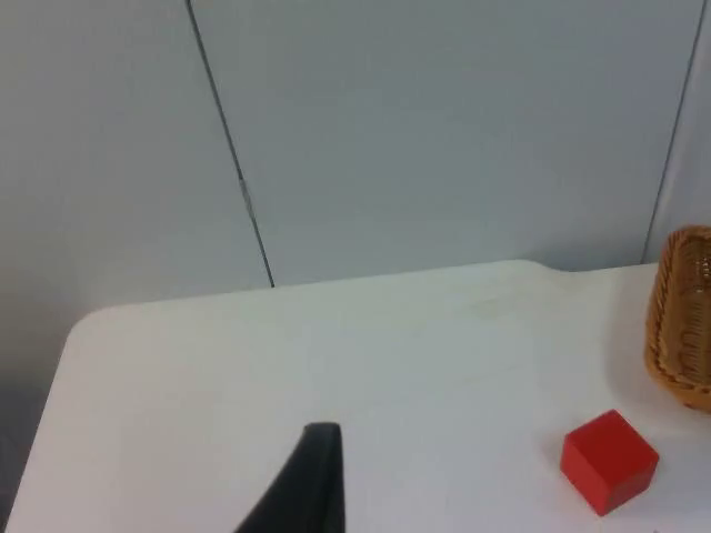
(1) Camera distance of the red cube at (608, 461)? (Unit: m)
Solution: 0.49 metres
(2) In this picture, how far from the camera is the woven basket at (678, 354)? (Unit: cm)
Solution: 58 centimetres
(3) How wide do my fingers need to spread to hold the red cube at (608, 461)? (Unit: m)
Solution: 0.06 metres
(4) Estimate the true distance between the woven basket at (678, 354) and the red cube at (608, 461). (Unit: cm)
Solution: 14 centimetres
